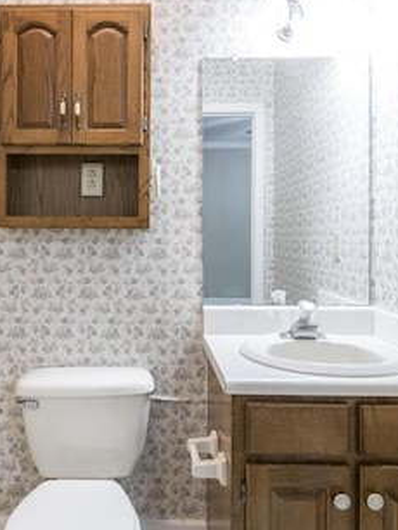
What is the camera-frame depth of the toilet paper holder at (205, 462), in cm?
151.9
